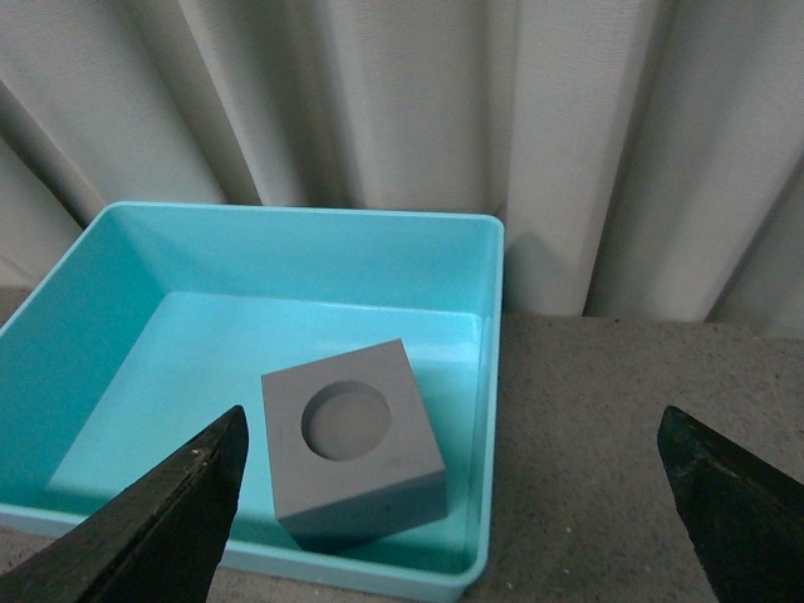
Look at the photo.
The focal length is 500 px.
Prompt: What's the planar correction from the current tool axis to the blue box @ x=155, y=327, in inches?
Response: Left by 9.2 in, then down by 6.7 in

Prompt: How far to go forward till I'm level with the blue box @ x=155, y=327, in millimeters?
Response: 304 mm

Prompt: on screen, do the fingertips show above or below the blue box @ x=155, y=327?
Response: Below

